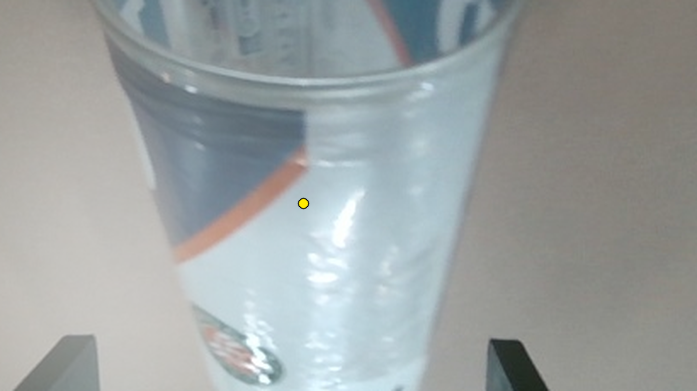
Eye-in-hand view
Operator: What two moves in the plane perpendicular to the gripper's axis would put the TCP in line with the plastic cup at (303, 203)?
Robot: 6 mm right, 54 mm up
